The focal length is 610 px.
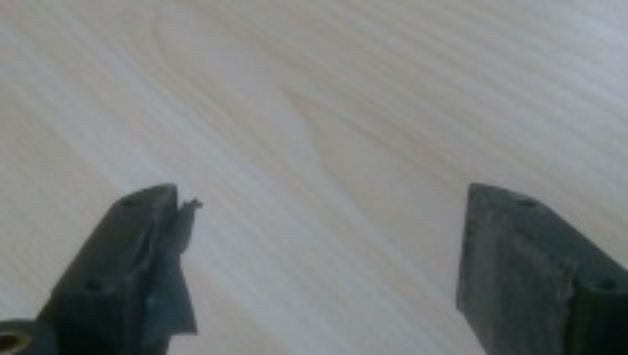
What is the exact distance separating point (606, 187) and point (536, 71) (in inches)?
2.08

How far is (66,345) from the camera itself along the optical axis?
68mm

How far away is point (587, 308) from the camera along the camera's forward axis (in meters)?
0.072

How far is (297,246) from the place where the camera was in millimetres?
192

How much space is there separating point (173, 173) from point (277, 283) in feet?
0.174

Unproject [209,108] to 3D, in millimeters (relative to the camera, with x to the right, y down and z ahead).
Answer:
(-38, -25, 221)

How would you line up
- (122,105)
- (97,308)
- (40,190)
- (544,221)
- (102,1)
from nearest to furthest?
(97,308)
(544,221)
(40,190)
(122,105)
(102,1)

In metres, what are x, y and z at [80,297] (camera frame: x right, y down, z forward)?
(-0.027, 0.014, 0.068)

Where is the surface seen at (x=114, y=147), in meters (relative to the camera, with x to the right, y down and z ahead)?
(-0.070, -0.010, 0.209)

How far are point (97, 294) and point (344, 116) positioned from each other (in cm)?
16.2

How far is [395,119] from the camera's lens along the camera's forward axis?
0.222 metres

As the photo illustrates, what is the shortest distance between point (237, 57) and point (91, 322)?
178 millimetres

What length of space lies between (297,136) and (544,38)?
11.0 centimetres

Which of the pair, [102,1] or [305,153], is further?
[102,1]

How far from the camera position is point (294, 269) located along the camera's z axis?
0.187m

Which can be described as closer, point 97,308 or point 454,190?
point 97,308

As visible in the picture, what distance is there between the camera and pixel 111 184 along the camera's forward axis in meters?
0.200

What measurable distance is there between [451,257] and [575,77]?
9.4 cm

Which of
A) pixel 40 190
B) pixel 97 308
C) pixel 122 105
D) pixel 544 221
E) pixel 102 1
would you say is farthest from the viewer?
pixel 102 1

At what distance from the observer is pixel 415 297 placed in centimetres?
18.5

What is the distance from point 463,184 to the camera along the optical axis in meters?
0.208

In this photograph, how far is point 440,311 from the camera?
18.3cm
